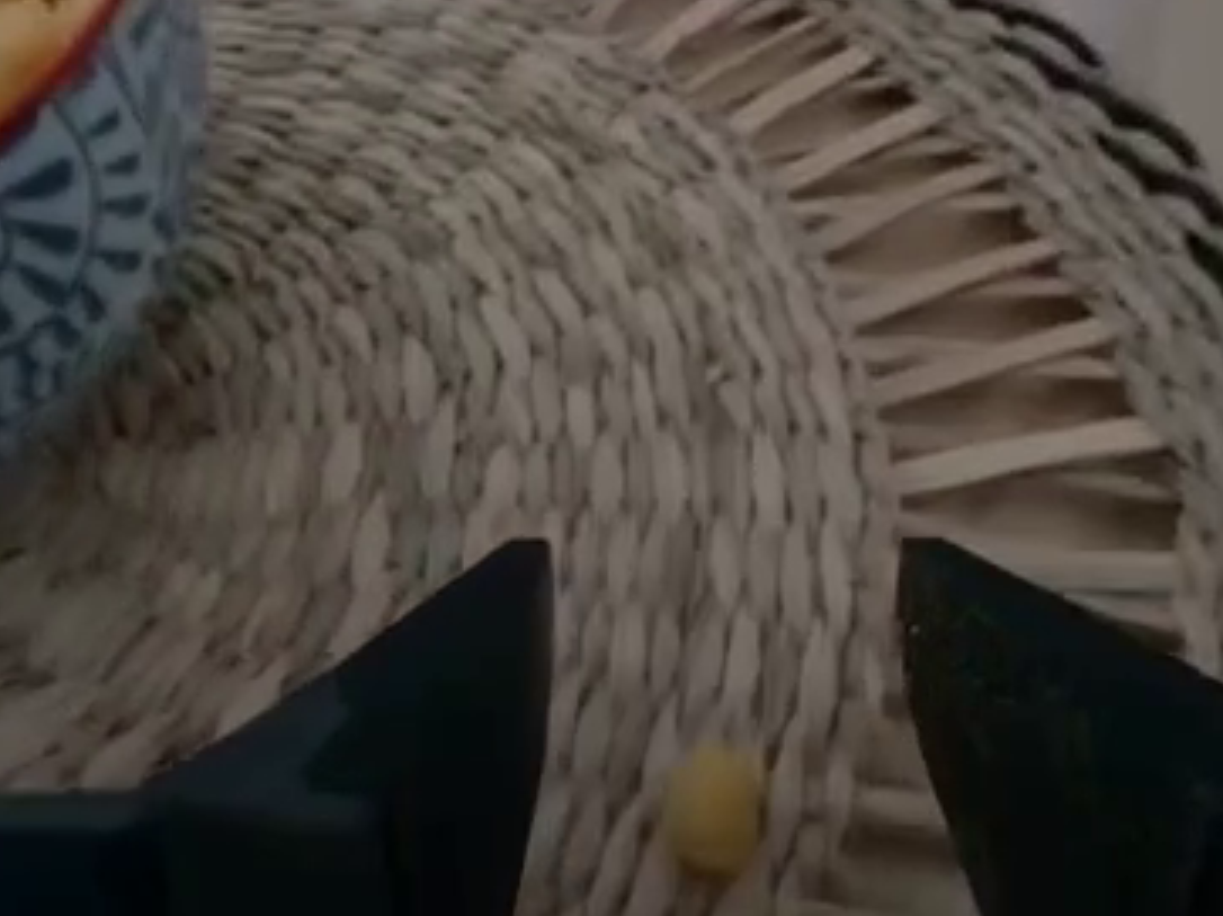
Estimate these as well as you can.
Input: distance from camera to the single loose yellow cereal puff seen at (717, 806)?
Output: about 12.0cm
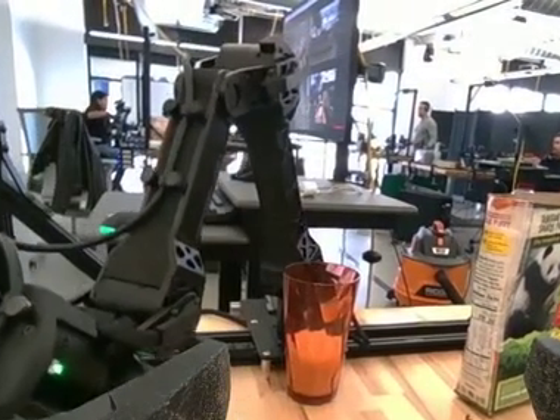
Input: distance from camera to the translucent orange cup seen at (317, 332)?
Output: about 55.1cm
